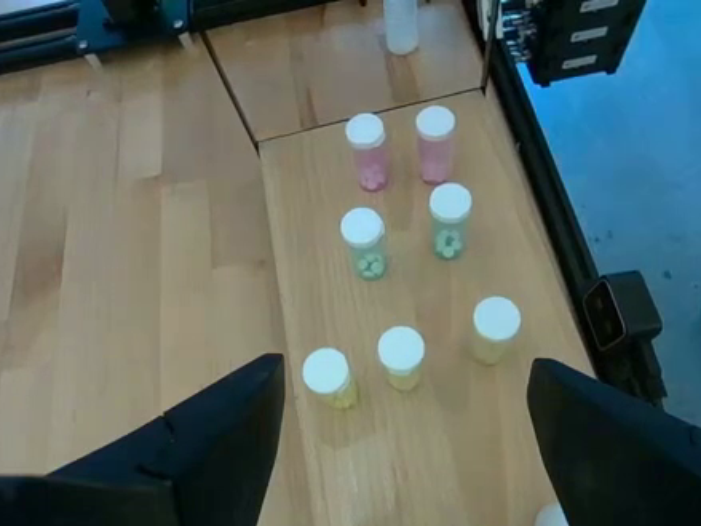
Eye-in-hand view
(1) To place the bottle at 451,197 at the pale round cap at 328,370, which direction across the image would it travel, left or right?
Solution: Left.
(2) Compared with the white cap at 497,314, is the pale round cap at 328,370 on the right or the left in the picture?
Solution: Left.
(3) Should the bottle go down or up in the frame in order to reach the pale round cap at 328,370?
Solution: Down.
